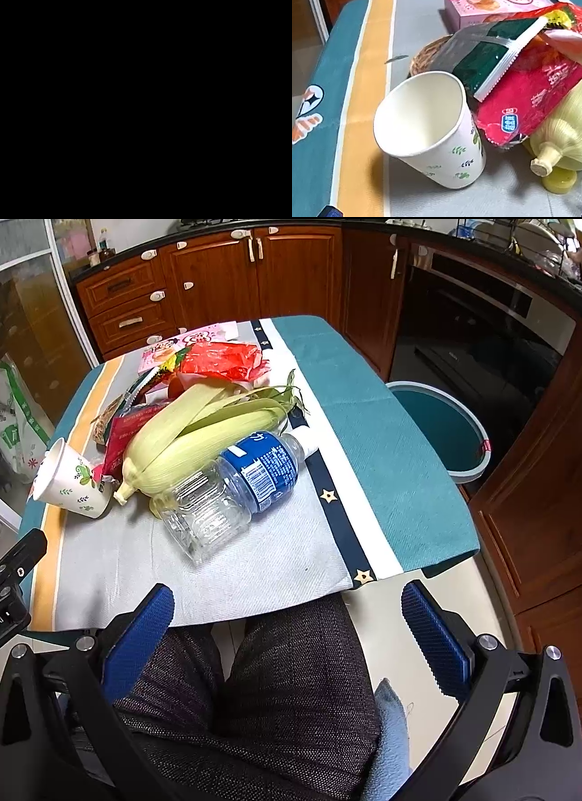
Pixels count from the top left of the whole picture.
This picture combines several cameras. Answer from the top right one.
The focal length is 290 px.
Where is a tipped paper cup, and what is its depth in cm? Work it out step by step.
Location: (428, 129)
Opposite edges: (408, 78), (444, 187)
Apparent span = sqrt((444 - 408)^2 + (187 - 78)^2) = 115 px
Actual span: about 9.2 cm
Depth = focal length * actual span / apparent span = 290 * 9.2 / 115 = 23.2 cm
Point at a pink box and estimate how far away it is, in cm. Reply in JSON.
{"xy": [496, 2], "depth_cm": 39.8}
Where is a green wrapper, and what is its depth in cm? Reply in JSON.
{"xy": [491, 51], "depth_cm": 27.3}
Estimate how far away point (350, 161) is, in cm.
27.1
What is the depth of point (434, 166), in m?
0.201
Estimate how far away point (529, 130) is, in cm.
20.9
